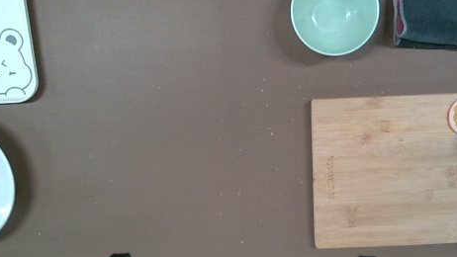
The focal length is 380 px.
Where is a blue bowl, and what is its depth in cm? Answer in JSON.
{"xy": [335, 0], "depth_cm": 54.6}
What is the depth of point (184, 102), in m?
0.590
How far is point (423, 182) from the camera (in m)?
0.589
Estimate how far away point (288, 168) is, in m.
0.603
